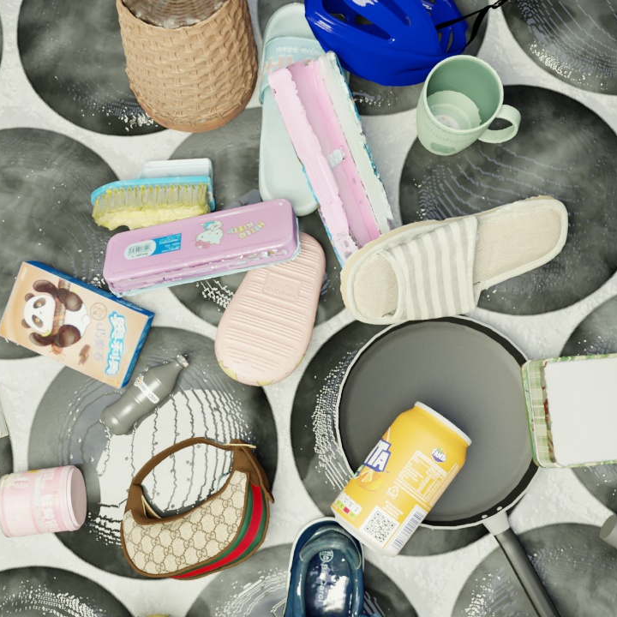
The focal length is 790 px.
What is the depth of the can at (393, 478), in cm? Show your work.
Edge pixels: (445, 417), (356, 539)
Actual span ≈ 15.0 cm
Span in the image = √((445 − 356)² + (539 − 417)²) = 151 px
Distance from the camera = focal length × actual span / span in the image = 790 × 15.0 / 151 = 78.5 cm
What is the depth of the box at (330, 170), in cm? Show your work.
Edge pixels: (297, 61), (367, 243)
Actual span ≈ 20.1 cm
Span in the image = √((367 − 297)² + (243 − 61)²) = 195 px
Distance from the camera = focal length × actual span / span in the image = 790 × 20.1 / 195 = 81.4 cm
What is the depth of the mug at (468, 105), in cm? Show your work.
Edge pixels: (416, 114), (520, 114)
Actual span ≈ 11.3 cm
Span in the image = 520 − 416 = 104 px
Distance from the camera = focal length × actual span / span in the image = 790 × 11.3 / 104 = 85.8 cm
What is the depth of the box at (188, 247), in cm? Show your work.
Edge pixels: (103, 268), (298, 227)
Actual span ≈ 21.3 cm
Span in the image = √((298 − 103)² + (268 − 227)²) = 199 px
Distance from the camera = focal length × actual span / span in the image = 790 × 21.3 / 199 = 84.6 cm
